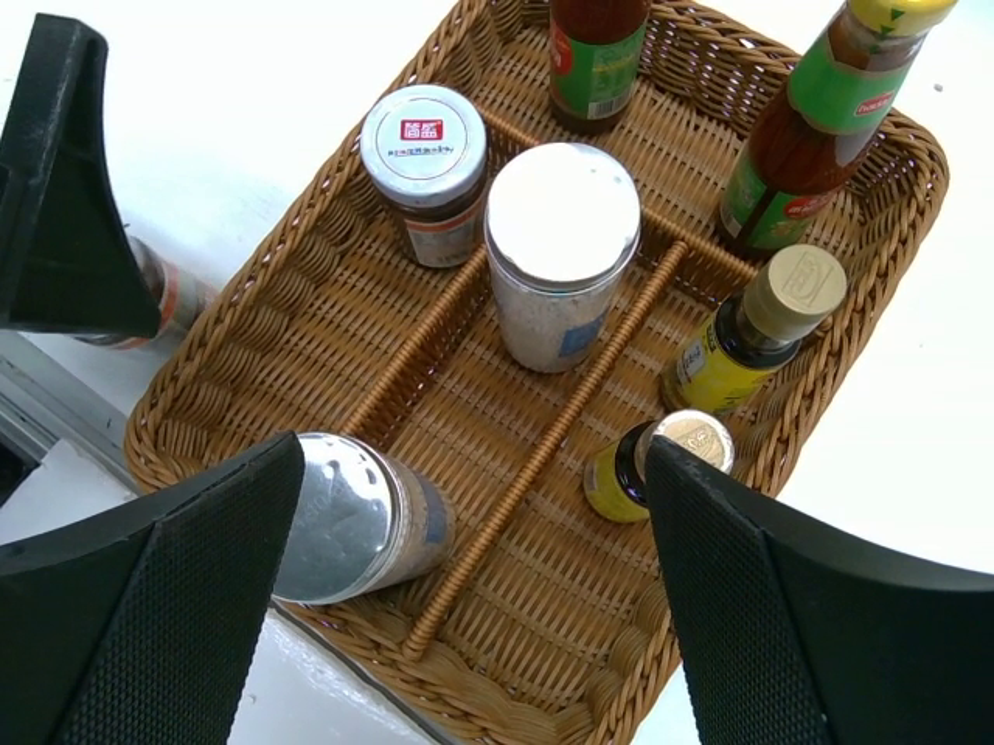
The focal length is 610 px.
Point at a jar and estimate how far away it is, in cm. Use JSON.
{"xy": [423, 143], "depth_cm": 29.3}
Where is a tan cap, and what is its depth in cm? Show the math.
Pixel: (799, 287)
Edges: (766, 264), (821, 319)
Size in the image = sqrt((821 - 766)^2 + (319 - 264)^2) = 78 px
Real size: about 2.7 cm
Distance = focal length * real size / size in the image = 610 * 2.7 / 78 = 21.1 cm
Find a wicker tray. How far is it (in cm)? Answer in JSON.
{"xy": [536, 643], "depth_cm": 33.1}
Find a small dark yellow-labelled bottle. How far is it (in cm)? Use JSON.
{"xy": [615, 472], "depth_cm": 25.0}
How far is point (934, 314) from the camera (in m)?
0.368
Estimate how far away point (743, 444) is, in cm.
33.9
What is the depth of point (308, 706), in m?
0.335
